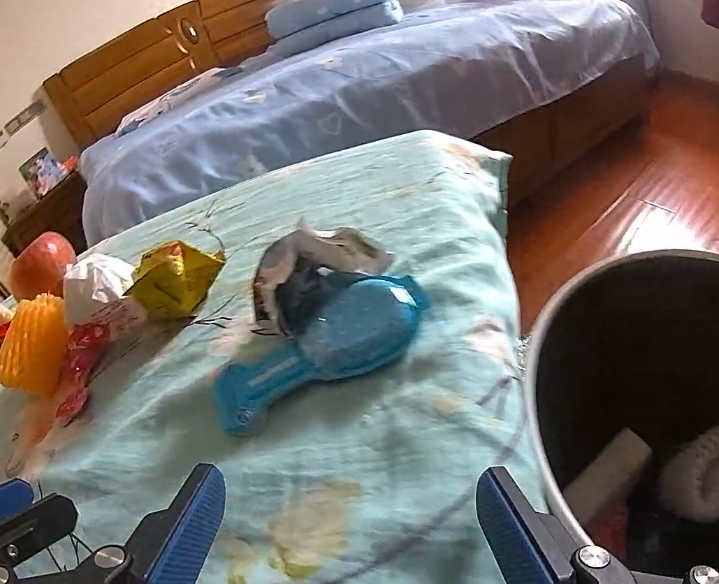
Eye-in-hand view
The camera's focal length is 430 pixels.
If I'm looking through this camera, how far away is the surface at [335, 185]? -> 34.6 centimeters
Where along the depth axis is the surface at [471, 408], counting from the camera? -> 14.6 centimeters
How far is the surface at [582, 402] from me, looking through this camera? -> 21.8 centimeters
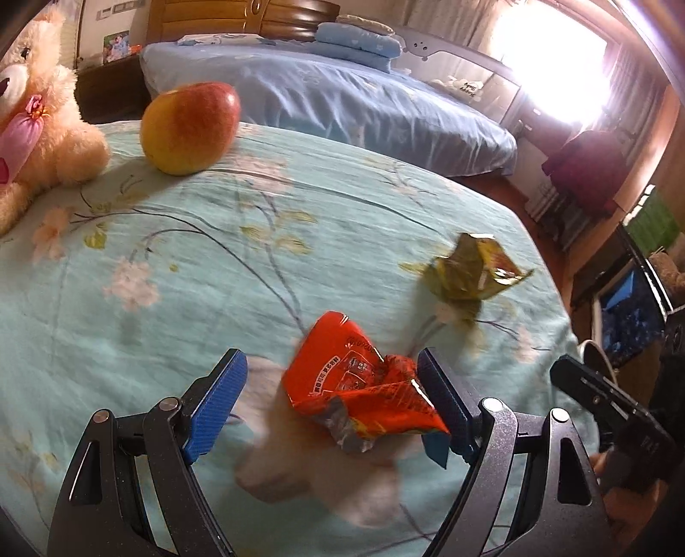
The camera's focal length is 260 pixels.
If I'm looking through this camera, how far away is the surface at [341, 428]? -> 10.0 centimeters
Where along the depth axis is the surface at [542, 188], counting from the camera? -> 161.6 centimeters
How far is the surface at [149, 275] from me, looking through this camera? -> 13.1 centimeters
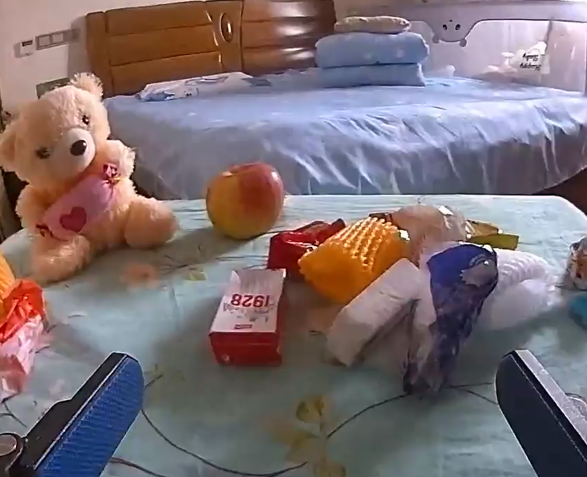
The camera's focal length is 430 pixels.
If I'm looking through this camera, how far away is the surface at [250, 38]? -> 260.1 centimeters
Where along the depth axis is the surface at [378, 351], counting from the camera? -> 28.9 centimeters
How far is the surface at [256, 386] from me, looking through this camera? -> 26.8 centimeters
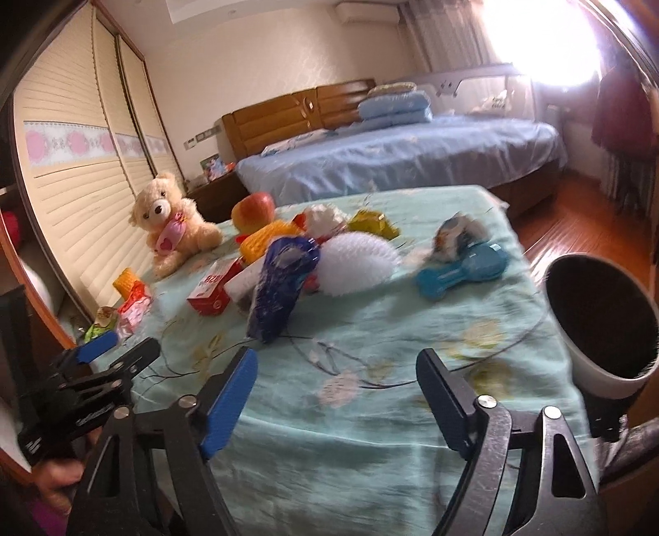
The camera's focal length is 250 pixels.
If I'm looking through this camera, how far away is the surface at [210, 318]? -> 29.5 centimeters
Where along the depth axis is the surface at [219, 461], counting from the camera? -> 14.2 centimeters
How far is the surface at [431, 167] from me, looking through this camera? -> 67.4 centimeters
